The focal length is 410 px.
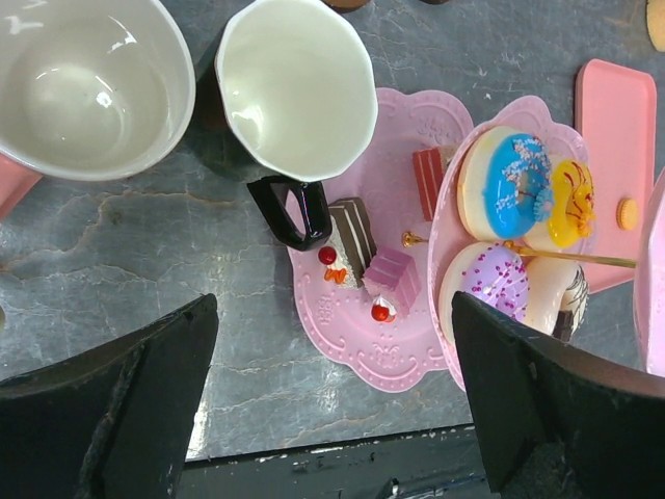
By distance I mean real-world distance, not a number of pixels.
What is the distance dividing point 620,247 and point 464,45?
1.386 feet

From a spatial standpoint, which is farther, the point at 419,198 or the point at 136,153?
the point at 419,198

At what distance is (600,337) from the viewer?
60.7 centimetres

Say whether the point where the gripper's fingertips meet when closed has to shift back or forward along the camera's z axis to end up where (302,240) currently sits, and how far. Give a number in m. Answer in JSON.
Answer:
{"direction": "forward", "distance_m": 0.078}

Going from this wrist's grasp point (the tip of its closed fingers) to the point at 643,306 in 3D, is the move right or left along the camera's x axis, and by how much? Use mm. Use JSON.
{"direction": "right", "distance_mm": 125}

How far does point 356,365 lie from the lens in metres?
0.33

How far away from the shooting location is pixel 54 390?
66 mm

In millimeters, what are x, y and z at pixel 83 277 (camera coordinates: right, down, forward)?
(-151, 16, 239)

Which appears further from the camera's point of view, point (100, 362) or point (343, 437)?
point (343, 437)

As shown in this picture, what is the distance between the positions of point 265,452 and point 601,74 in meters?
0.60

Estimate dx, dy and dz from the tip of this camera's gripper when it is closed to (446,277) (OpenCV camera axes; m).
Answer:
(0.062, -0.005, 0.079)

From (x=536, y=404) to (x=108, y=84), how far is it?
0.26 meters

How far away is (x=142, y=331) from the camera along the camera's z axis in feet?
0.35

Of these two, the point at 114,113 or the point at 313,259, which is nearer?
the point at 114,113

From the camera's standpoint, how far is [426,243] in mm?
375

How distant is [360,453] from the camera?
36.4cm

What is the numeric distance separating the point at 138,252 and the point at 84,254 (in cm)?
2.9

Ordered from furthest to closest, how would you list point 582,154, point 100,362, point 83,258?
point 582,154
point 83,258
point 100,362

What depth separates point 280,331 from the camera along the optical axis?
313mm

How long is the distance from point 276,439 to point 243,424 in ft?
0.11

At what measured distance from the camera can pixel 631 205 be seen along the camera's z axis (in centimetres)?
60.3

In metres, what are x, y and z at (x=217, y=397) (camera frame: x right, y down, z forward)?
(-0.086, 0.105, 0.290)

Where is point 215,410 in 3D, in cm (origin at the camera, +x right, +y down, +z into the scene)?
(-8.8, 11.4, 28.9)

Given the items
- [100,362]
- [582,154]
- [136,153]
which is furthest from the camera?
[582,154]

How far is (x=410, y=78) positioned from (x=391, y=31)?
0.04m

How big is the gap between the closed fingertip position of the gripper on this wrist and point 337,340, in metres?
0.18

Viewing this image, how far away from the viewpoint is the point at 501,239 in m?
0.24
